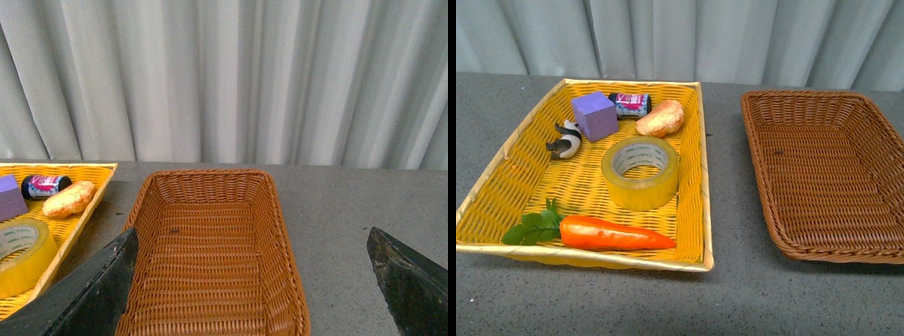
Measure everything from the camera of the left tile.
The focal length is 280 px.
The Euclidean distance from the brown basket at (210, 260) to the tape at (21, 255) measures 26.2 centimeters.
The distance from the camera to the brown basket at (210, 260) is 43.2 centimeters.
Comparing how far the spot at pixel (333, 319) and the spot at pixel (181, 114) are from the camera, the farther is the spot at pixel (181, 114).
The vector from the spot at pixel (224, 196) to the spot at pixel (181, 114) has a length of 23.5 centimeters.
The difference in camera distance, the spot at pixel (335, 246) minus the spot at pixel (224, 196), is -8.5 centimeters.
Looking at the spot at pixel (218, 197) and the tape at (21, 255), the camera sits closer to the tape at (21, 255).
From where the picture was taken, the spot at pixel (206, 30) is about 59.1 centimeters away.
